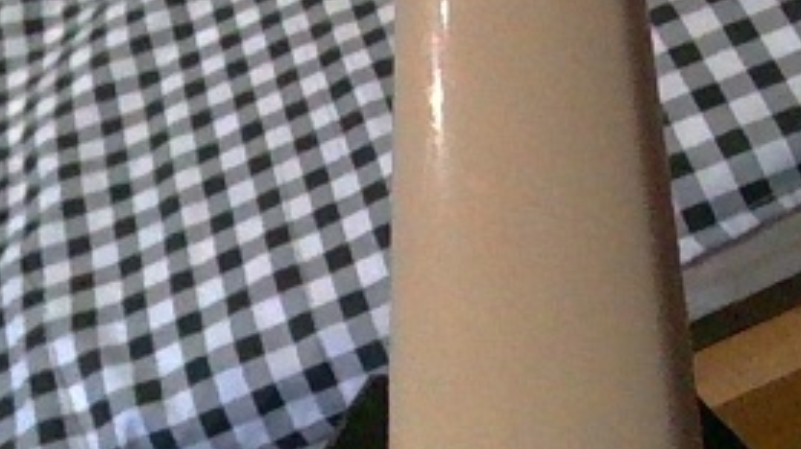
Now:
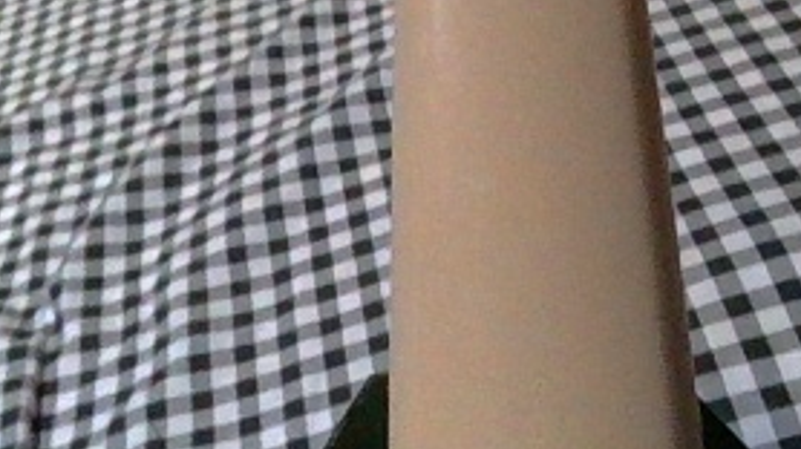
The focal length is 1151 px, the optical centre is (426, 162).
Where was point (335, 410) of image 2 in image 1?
[219, 240]
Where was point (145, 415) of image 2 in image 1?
[20, 269]
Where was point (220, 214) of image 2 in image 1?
[85, 53]
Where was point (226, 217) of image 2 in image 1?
[91, 55]
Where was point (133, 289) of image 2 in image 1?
[0, 142]
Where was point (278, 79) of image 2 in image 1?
out of view
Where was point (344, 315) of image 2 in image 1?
[221, 139]
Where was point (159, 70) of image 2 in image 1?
out of view
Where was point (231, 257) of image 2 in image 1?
[99, 96]
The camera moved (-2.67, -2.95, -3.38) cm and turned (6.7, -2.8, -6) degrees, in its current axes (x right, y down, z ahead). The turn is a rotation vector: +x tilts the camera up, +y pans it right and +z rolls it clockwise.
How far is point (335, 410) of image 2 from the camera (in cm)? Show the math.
Match in image 1: (219, 240)
Lens distortion: small
With the camera's turn undone = (219, 240) rotated by (-6.7, 2.8, 6) degrees = (260, 356)
Shift in x = 260 - 335 = -75 px
Pixels from centre = 260 - 426 = -166 px
Depth = (focal length * move right - pixels from centre * move ahead) / shift = (1151 * (-2.67) - (-166) * (-3.38)) / (-75) = (-3073.17 - 561.08) / (-75) = -3634.25 / (-75) = 48.5 cm
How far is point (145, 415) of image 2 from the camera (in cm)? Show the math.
Match in image 1: (20, 269)
Lens distortion: small
With the camera's turn undone = (20, 269) rotated by (-6.7, 2.8, 6) degrees = (60, 363)
Shift in x = 60 - 145 = -85 px
Pixels from centre = 60 - 426 = -366 px
Depth = (focal length * move right - pixels from centre * move ahead) / shift = (1151 * (-2.67) - (-366) * (-3.38)) / (-85) = (-3073.17 - 1237.08) / (-85) = -4310.25 / (-85) = 50.7 cm
